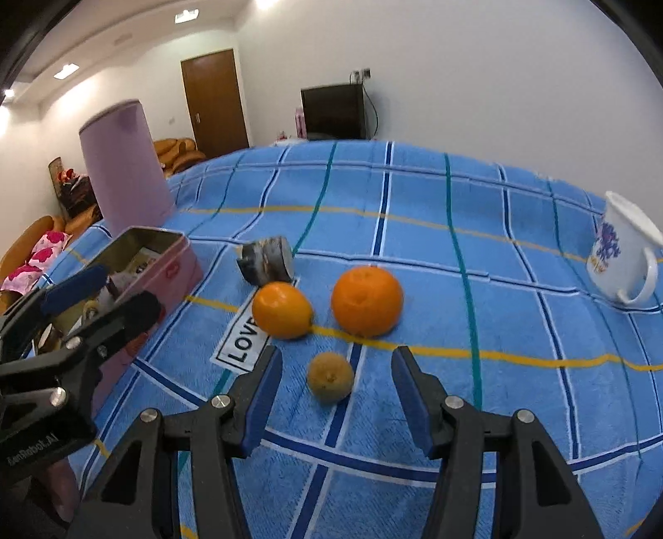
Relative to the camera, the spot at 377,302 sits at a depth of 14.6 cm.
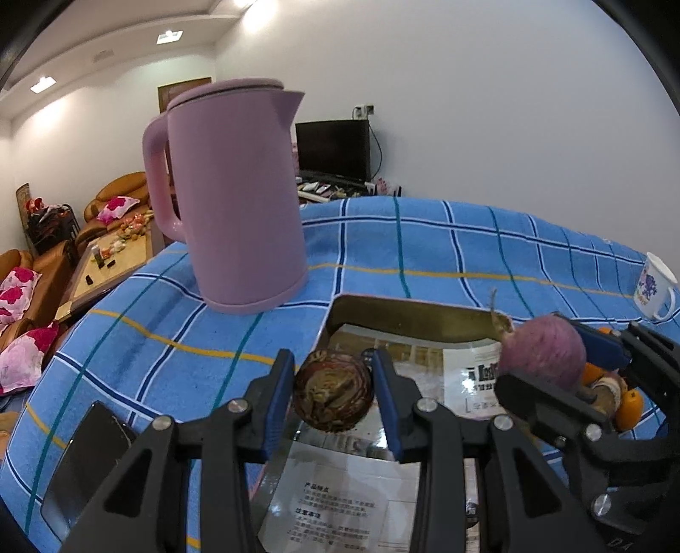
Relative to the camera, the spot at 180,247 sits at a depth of 34.9 cm.
